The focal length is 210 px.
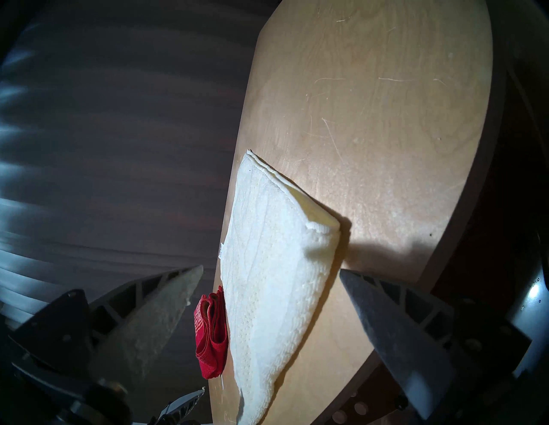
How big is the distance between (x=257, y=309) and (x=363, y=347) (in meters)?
0.155

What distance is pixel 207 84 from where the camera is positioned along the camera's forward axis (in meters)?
0.950

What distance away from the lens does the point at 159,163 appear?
1042 mm

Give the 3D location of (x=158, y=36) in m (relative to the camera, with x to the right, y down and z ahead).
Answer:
(-0.522, -0.806, 0.801)

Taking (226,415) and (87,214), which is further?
(87,214)

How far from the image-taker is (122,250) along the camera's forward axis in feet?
3.833

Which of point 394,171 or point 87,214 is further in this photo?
point 87,214

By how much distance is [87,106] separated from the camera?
0.834 m

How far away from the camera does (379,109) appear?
0.113 m

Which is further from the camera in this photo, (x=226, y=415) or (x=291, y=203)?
(x=226, y=415)

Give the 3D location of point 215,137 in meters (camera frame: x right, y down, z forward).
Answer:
(-0.289, -0.381, 1.063)

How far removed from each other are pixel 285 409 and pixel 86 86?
1.351m

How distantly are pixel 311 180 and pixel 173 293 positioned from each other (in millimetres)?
137

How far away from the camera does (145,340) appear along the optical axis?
61 millimetres

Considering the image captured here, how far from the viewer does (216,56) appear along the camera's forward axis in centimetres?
90.5

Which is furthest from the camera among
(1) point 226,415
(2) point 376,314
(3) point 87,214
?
(3) point 87,214

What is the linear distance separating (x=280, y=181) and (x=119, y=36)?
3.873 ft

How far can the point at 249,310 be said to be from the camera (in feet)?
0.834

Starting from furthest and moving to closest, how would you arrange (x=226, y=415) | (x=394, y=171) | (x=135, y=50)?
1. (x=135, y=50)
2. (x=226, y=415)
3. (x=394, y=171)

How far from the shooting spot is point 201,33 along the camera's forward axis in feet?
2.770

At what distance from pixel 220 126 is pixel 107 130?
1.853 ft

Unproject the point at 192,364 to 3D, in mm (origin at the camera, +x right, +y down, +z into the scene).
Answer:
(-728, 1418, 1727)

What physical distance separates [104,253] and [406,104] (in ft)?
5.060
